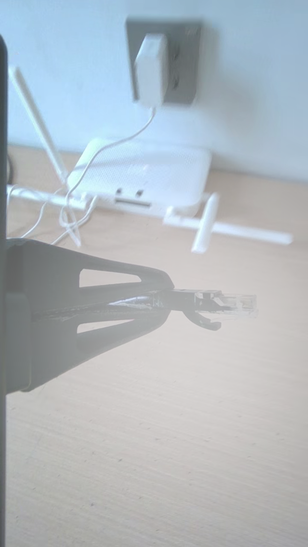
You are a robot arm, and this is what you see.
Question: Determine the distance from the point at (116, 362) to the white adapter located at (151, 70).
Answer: The 3D distance between the point at (116, 362) and the white adapter located at (151, 70) comes to 32.6 cm.

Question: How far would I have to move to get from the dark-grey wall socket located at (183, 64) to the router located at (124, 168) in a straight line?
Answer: A straight line from the dark-grey wall socket located at (183, 64) to the router located at (124, 168) would be 14.6 cm long.

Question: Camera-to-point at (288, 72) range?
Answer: The image puts the point at (288, 72) at a depth of 31.1 cm.

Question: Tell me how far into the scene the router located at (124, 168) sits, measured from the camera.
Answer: The distance from the camera to the router located at (124, 168) is 40.6 cm.

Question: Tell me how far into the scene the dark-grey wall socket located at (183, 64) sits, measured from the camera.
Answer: The dark-grey wall socket located at (183, 64) lies at roughly 32.3 cm from the camera.

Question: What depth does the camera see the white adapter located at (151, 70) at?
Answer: The distance from the camera to the white adapter located at (151, 70) is 30.6 cm.

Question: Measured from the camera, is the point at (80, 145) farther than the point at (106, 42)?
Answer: yes

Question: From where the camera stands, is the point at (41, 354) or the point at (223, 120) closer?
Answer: Comparing the point at (41, 354) with the point at (223, 120), the nearer to the camera is the point at (41, 354).

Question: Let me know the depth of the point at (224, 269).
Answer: The image puts the point at (224, 269) at a depth of 35.0 cm.

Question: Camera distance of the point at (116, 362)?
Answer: Measured from the camera, the point at (116, 362) is 31.0 cm away.

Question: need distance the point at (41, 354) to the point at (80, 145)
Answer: The real-world distance between the point at (41, 354) and the point at (80, 145) is approximately 46.6 cm.

